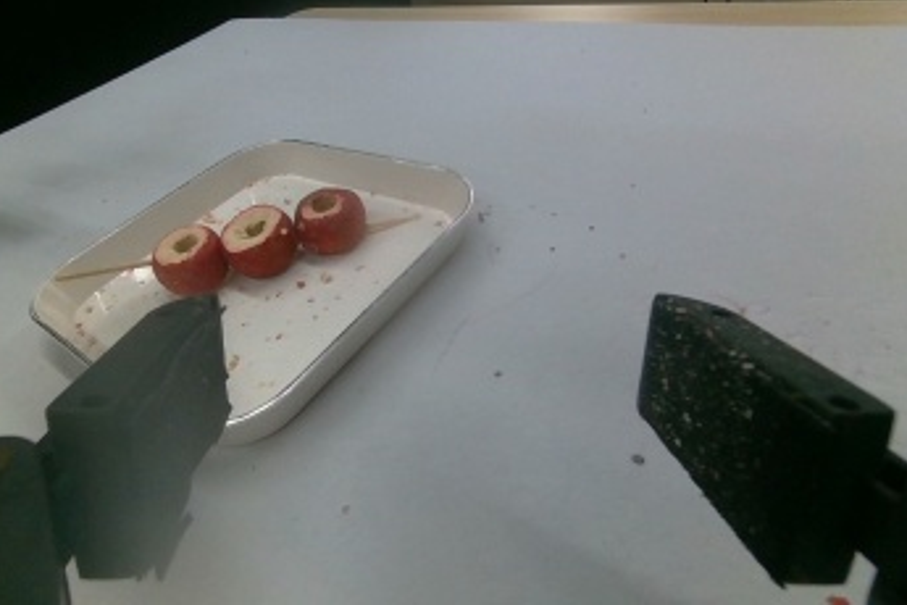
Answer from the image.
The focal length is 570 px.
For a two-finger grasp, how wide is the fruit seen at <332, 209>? 2.8 cm
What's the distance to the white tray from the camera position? 21.2 cm
